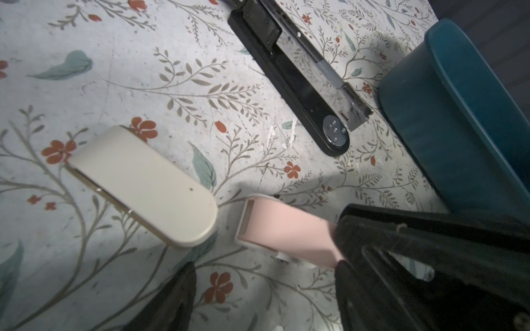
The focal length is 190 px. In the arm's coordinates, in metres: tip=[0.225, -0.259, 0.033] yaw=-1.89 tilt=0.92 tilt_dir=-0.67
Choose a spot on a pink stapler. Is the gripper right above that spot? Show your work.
Pink stapler: at (281, 232)
Going straight down, the gripper lands at: (248, 268)
Offset right in the image ≈ 0.005 m
Offset up in the image ≈ 0.017 m
Image right, in the arm's axes = (cos(yaw), sin(yaw)) = (cos(-1.89), sin(-1.89)) = (-0.314, -0.949)
Image up, in the arm's axes = (-sin(yaw), cos(yaw)) = (0.949, -0.314)
Move = offset right × image right + offset up × image up = 0.005 × (-0.314, -0.949) + 0.017 × (0.949, -0.314) = (0.015, -0.010) m
New position = tip + move = (0.225, -0.259) + (0.015, -0.010) = (0.240, -0.269) m
Distance to move = √(0.015² + (-0.010)²) = 0.018 m
Lined up (within 0.02 m)? 0.018 < 0.02, so yes
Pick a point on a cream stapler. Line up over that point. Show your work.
Cream stapler: at (143, 186)
Going straight down, the gripper lands at: (248, 268)
Offset right in the image ≈ -0.057 m
Offset up in the image ≈ 0.032 m
Image right, in the arm's axes = (cos(yaw), sin(yaw)) = (cos(-1.89), sin(-1.89)) = (-0.314, -0.949)
Image up, in the arm's axes = (-sin(yaw), cos(yaw)) = (0.949, -0.314)
Move = offset right × image right + offset up × image up = -0.057 × (-0.314, -0.949) + 0.032 × (0.949, -0.314) = (0.048, 0.044) m
New position = tip + move = (0.225, -0.259) + (0.048, 0.044) = (0.273, -0.215) m
Distance to move = √(0.048² + 0.044²) = 0.065 m
Lined up before the move (within 0.02 m)? 0.065 ≥ 0.02, so no
